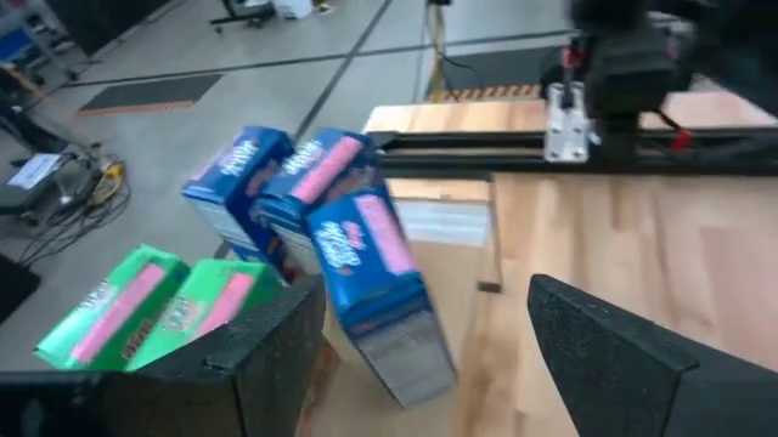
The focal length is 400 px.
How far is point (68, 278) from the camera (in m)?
2.031
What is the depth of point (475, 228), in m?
0.333
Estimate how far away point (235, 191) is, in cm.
25.2
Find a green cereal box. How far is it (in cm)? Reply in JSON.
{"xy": [227, 285], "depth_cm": 19.1}
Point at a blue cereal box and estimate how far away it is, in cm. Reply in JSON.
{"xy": [377, 290], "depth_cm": 16.8}
